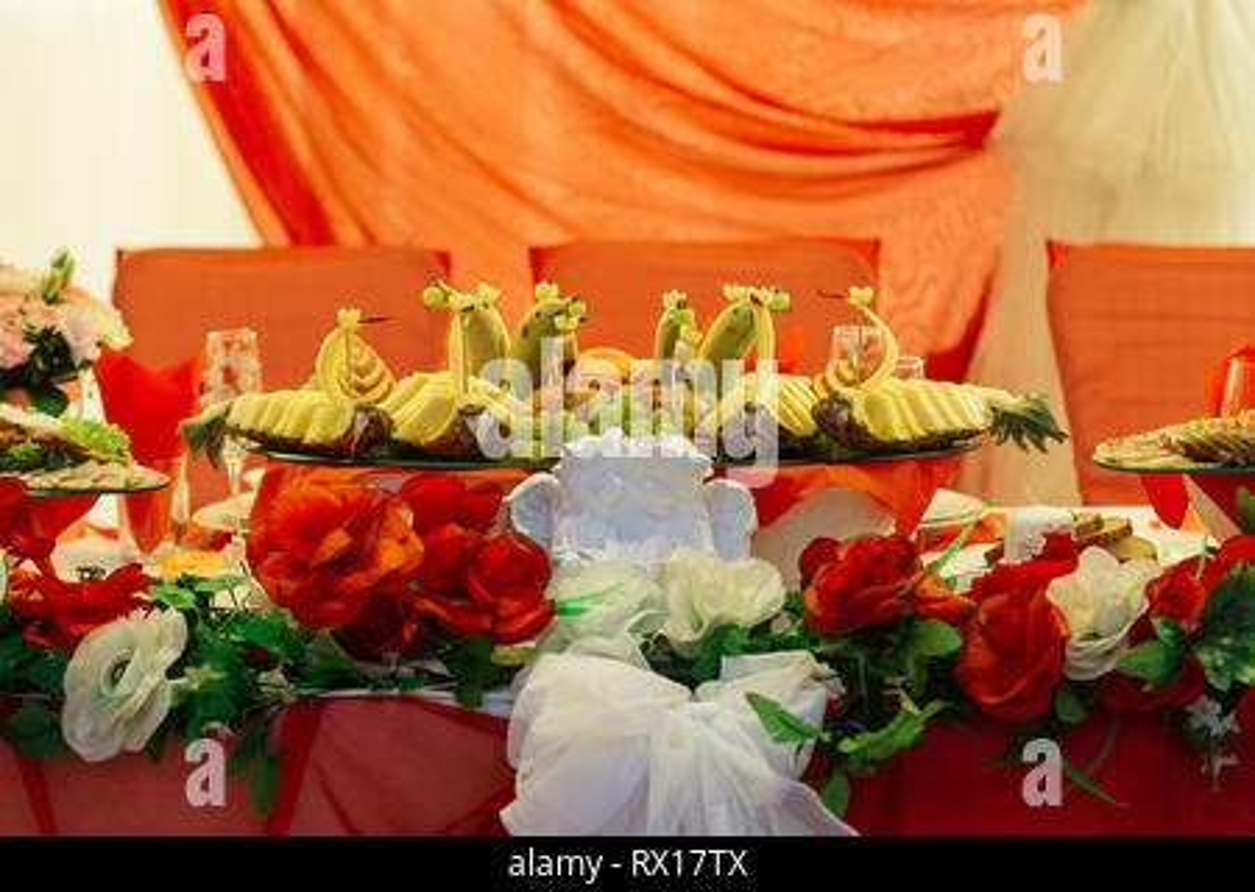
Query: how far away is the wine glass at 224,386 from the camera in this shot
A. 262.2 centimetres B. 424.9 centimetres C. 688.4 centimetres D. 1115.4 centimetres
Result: A
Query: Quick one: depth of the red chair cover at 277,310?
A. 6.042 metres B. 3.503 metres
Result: B
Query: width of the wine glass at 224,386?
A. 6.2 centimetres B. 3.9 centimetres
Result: A
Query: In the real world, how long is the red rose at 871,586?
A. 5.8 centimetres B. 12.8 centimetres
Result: B
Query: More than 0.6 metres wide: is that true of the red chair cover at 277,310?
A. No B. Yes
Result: A
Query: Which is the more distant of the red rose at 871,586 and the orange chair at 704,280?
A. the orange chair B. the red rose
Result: A
